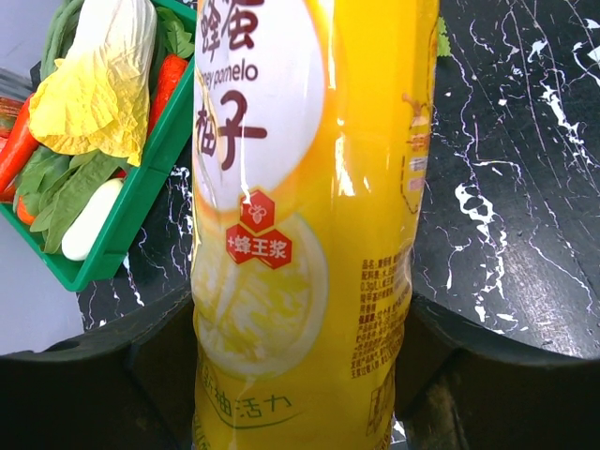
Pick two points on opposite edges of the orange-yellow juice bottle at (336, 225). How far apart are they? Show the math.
True span ≈ 5.1 cm
Opposite edges: (195, 222), (416, 227)
Span in the image = √((416 - 195)² + (227 - 222)²) = 221 px
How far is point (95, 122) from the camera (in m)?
0.359
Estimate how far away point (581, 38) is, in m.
0.316
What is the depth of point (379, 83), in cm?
6.9
